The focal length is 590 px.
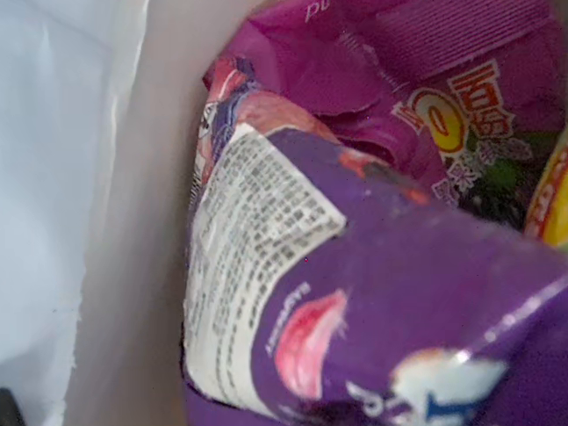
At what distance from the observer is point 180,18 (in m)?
0.150

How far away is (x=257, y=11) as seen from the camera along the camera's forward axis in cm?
18.4

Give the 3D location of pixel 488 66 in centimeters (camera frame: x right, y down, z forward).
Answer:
(6.4, -4.4, 19.3)

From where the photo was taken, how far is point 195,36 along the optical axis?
160mm

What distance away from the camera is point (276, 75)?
0.181 metres

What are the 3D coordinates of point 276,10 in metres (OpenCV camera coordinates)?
(-0.003, -0.060, 0.186)

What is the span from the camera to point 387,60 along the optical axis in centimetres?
20.3

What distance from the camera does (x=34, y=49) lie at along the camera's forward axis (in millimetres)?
106

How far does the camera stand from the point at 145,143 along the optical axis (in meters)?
0.146

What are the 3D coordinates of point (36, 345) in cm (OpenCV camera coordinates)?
(-5.1, 2.5, 11.9)

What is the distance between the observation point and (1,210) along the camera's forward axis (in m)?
0.105

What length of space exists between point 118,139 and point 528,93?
0.132 m

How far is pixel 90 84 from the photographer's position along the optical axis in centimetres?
12.2
